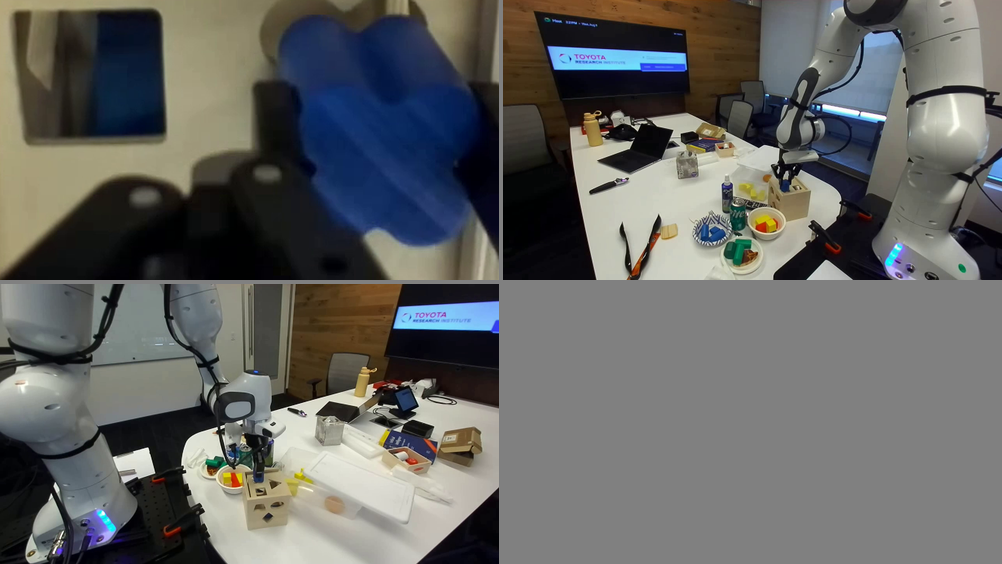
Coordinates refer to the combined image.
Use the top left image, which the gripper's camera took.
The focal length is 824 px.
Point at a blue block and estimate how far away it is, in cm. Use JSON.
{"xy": [381, 143], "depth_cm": 15.7}
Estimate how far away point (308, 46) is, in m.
0.175
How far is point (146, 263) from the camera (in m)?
0.110
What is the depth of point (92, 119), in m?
0.286
